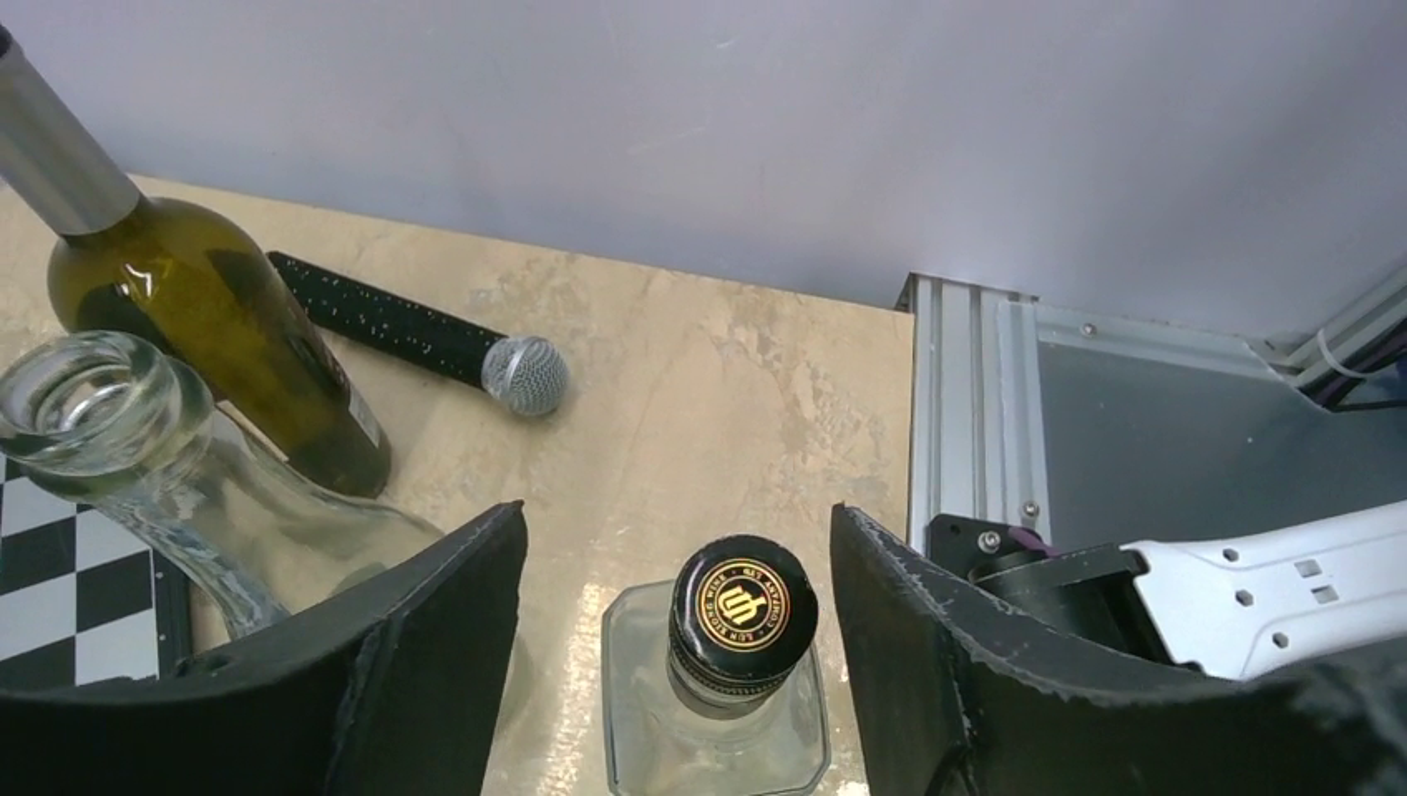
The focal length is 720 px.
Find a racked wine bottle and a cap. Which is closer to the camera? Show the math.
Racked wine bottle: at (163, 274), depth: about 26.1 cm
Cap: at (745, 609), depth: about 13.7 cm
Compare the depths: 13.7 < 26.1
Answer: cap
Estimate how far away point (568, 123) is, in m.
0.483
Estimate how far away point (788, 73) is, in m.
0.426
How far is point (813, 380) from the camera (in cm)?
50.3
